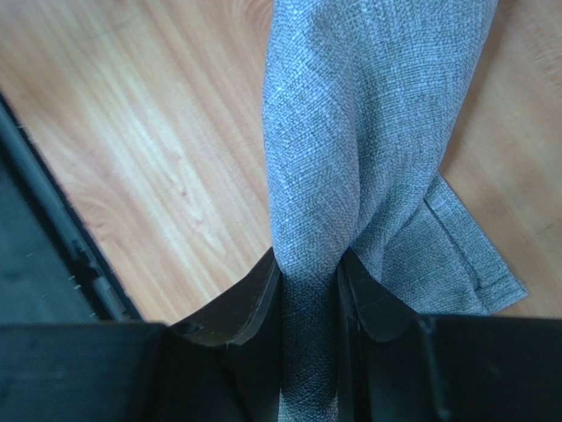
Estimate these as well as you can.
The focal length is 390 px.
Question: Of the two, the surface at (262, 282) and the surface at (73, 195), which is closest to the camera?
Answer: surface at (262, 282)

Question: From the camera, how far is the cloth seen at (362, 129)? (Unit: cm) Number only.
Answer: 11.3

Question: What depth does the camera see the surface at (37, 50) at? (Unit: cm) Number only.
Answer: 22.0

